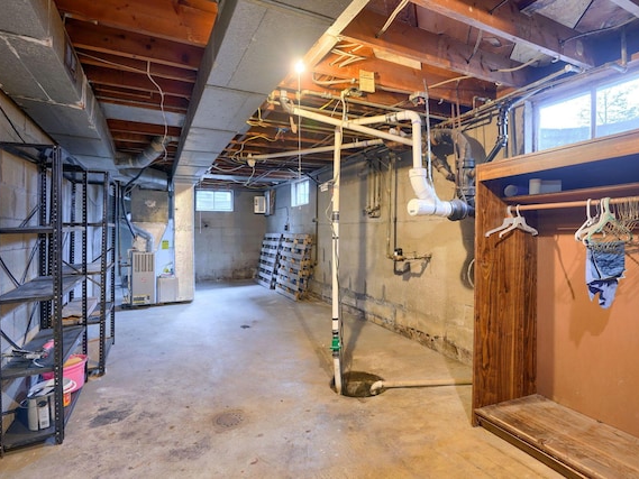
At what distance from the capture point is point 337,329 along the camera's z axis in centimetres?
289

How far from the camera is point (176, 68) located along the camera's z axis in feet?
7.94

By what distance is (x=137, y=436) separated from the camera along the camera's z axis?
2.17 meters

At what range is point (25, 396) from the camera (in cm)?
244

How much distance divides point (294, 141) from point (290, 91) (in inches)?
68.8

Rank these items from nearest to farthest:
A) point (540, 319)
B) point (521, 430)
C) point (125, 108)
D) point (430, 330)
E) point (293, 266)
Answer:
point (521, 430), point (540, 319), point (125, 108), point (430, 330), point (293, 266)

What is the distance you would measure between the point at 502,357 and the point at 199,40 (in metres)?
2.67

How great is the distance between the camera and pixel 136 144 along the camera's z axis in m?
4.45

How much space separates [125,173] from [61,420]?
3.79 meters

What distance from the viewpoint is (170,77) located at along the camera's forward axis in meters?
2.43

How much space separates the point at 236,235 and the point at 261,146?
4463 millimetres

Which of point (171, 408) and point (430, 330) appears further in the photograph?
point (430, 330)

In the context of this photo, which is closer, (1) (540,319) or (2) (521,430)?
(2) (521,430)

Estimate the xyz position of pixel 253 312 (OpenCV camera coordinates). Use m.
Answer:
(-1.00, 1.10, 5.31)

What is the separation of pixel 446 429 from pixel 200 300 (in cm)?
500

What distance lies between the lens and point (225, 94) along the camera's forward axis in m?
2.21

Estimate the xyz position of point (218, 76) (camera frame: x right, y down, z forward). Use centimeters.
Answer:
(-56, -91, 196)

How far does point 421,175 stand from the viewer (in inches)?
107

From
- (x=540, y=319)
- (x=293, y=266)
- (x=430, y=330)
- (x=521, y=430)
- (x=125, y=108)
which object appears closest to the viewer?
(x=521, y=430)

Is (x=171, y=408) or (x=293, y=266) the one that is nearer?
(x=171, y=408)

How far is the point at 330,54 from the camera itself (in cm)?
233

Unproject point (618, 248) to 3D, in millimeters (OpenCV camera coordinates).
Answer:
(1464, 44, 1663)

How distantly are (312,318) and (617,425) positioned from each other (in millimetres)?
3538
